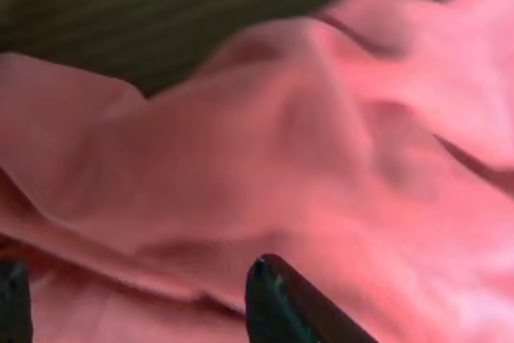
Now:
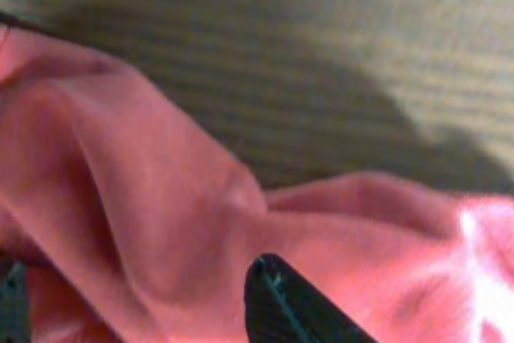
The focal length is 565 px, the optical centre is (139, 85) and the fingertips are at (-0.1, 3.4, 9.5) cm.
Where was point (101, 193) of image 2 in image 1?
[1, 164]
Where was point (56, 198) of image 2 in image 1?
out of view
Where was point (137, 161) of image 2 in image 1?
[20, 126]
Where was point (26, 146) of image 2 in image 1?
out of view
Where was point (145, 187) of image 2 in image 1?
[32, 142]
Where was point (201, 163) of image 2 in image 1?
[89, 100]
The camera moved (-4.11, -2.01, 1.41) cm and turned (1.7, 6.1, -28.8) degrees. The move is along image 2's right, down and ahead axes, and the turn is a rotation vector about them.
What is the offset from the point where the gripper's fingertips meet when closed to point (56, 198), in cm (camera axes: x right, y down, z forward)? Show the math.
Same point in image 1: out of view, so can't triangulate
Depth: about 12.2 cm
Right of the camera = (x - centre x) * depth / focal length = (56 - 139) * 12.2 / 565 = -1.8 cm
Down from the camera = (y - centre y) * depth / focal length = (198 - 85) * 12.2 / 565 = 2.4 cm
Offset = (right, down, depth) - fingertips = (-1.8, 2.4, 12.2) - (-0.1, 3.4, 9.5) = (-1.7, -1.0, 2.7) cm
If I closed now, would that point be between the fingertips? no
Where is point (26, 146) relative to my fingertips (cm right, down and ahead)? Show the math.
Same point in image 1: out of view, so can't triangulate
Depth: about 12.3 cm
Right of the camera = (x - centre x) * depth / focal length = (26 - 139) * 12.3 / 565 = -2.5 cm
Down from the camera = (y - centre y) * depth / focal length = (146 - 85) * 12.3 / 565 = 1.3 cm
Offset = (right, down, depth) - fingertips = (-2.5, 1.3, 12.3) - (-0.1, 3.4, 9.5) = (-2.4, -2.1, 2.8) cm
If I closed now, would that point be between the fingertips? no
